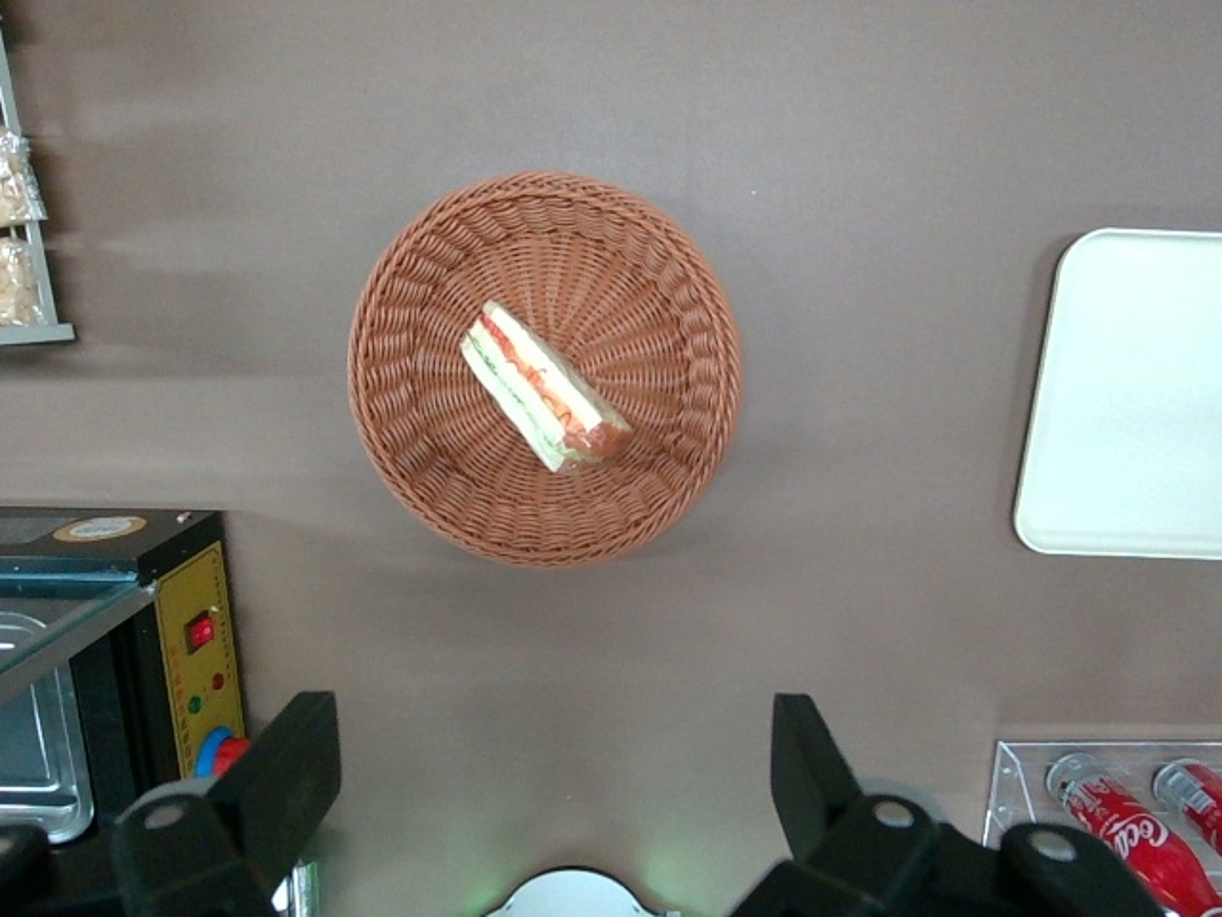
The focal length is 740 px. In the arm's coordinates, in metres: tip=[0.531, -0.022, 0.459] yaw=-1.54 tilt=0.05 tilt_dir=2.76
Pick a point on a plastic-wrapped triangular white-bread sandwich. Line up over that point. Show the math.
Plastic-wrapped triangular white-bread sandwich: at (566, 421)
Where the gripper would land: (604, 440)
Error right in the image: about -0.026 m
Error up in the image: about 0.013 m
Image right, in the arm's axes = (cos(yaw), sin(yaw)) = (cos(-1.54), sin(-1.54)) = (0.031, -1.000)
Image up, in the arm's axes = (-sin(yaw), cos(yaw)) = (1.000, 0.031)
Move = error right * image right + error up * image up = -0.026 * (0.031, -1.000) + 0.013 * (1.000, 0.031) = (0.012, 0.026) m
Target = tip + move = (0.531, -0.022) + (0.012, 0.026) = (0.543, 0.004) m
Length of the move = sqrt(0.012^2 + 0.026^2) = 0.029 m
Lined up before the move (within 0.02 m)? 0.029 >= 0.02, so no
